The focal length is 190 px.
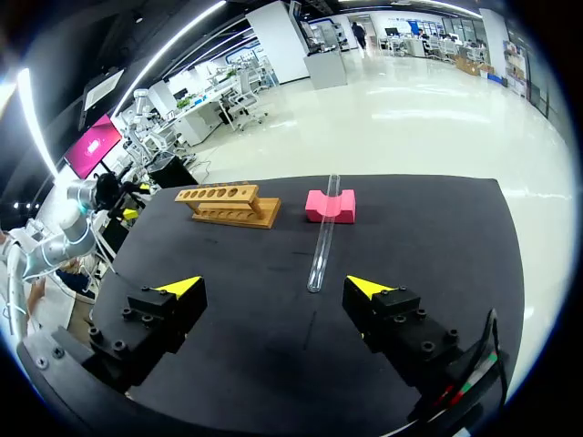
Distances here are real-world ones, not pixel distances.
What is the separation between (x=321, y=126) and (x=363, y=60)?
12.654 feet

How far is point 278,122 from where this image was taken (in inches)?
106.92

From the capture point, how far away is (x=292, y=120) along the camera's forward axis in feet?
8.479

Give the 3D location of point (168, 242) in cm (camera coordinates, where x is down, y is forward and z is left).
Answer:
(8.5, 46.6, 30.6)

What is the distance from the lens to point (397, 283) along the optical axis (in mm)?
216

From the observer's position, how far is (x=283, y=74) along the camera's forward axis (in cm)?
407.3

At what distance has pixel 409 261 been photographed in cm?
22.6

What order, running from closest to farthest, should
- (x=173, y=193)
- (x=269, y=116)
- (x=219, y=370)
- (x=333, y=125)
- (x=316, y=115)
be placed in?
(x=219, y=370) < (x=173, y=193) < (x=333, y=125) < (x=316, y=115) < (x=269, y=116)

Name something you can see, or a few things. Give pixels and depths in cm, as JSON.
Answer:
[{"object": "tube", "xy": [323, 237], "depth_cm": 31.1}]

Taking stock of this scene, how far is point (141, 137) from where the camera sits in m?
2.483

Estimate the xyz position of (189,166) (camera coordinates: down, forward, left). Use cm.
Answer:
(-77.5, 294.5, 153.2)

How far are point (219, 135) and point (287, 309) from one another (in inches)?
146.42

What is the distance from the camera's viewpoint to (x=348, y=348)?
188 millimetres

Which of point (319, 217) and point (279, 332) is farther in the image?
point (319, 217)

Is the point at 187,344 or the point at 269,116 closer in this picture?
the point at 187,344

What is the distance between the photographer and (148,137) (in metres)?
3.311

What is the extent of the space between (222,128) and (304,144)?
7.645 feet

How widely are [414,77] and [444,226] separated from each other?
4.223 m
